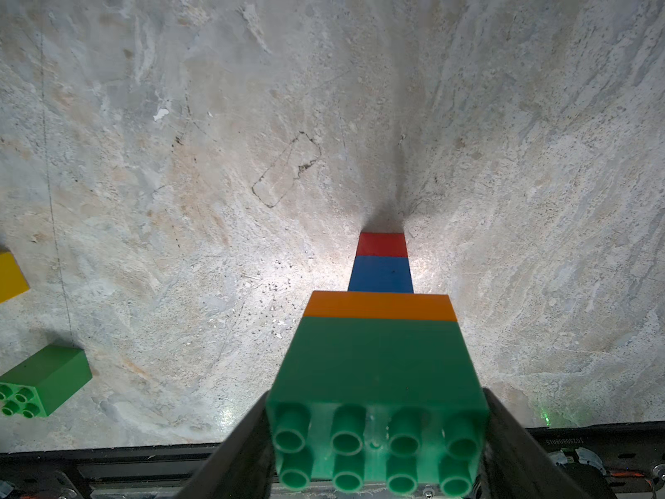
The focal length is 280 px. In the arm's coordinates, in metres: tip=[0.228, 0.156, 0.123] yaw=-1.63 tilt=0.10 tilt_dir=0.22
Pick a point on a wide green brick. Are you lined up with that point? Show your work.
Wide green brick: pixel (379, 366)
Going straight down, the gripper lands at: (374, 406)
Offset right in the image ≈ 0.002 m
Offset up in the image ≈ 0.017 m
Image right, in the arm's axes = (cos(yaw), sin(yaw)) = (cos(-1.63), sin(-1.63)) = (-0.059, -0.998)
Image up, in the arm's axes = (-sin(yaw), cos(yaw)) = (0.998, -0.059)
Move = offset right × image right + offset up × image up = 0.002 × (-0.059, -0.998) + 0.017 × (0.998, -0.059) = (0.017, -0.003) m
Target = tip + move = (0.228, 0.156) + (0.017, -0.003) = (0.245, 0.153) m
Distance to move = √(0.017² + (-0.003)²) = 0.017 m
Lined up (within 0.02 m)? 0.017 < 0.02, so yes
